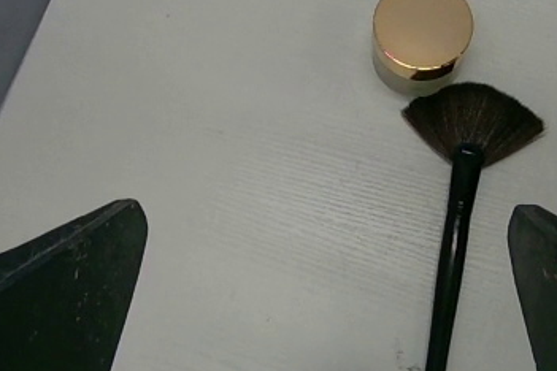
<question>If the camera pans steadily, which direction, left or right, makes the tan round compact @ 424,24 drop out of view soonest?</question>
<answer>Left.</answer>
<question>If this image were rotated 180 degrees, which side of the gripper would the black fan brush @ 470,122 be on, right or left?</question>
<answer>Left.</answer>
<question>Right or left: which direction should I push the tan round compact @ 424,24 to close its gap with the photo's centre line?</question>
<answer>Left.</answer>
